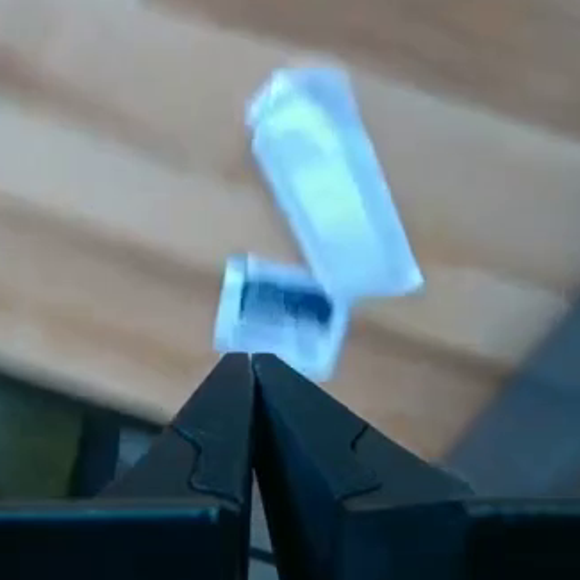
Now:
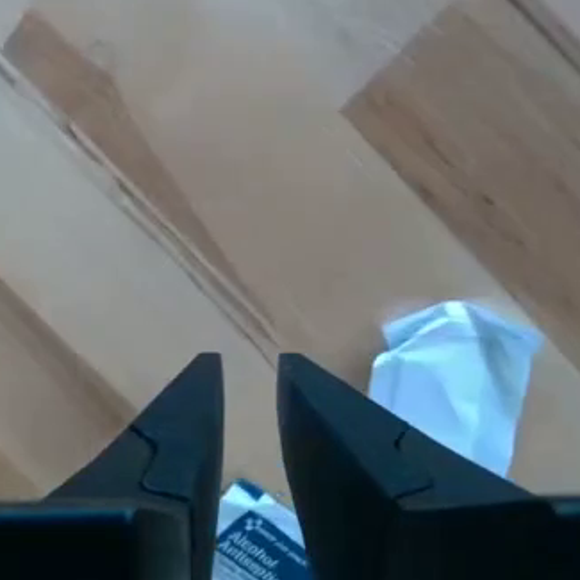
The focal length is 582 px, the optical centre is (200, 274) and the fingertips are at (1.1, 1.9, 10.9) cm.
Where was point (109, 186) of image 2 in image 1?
[54, 120]
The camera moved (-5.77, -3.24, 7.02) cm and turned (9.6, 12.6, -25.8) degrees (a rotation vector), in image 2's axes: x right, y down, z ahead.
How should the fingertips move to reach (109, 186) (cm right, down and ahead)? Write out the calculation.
In image 1: (54, 120)
Lens distortion: small
Corrected for the turn = (54, 120) rotated by (-9.6, -12.6, 25.8) degrees = (-14, 133)
Shift in x = -14 - 109 = -123 px
Pixels from centre = -14 - 200 = -214 px
Depth = (focal length · move right - pixels from centre · move ahead) / shift = (582 · (-5.77) - (-214) · 7.02) / (-123) = (-3358.14 - (-1502.28)) / (-123) = -1855.86 / (-123) = 15.1 cm
Right of the camera = (x - centre x) · depth / focal length = (109 - 200) · 15.1 / 582 = -2.4 cm
Down from the camera = (y - centre y) · depth / focal length = (186 - 274) · 15.1 / 582 = -2.3 cm
From the fingertips = (right, down, depth) - fingertips = (-2.4, -2.3, 15.1) - (1.1, 1.9, 10.9) = (-3.5, -4.2, 4.2) cm
If I closed now, would that point be between the fingertips? no
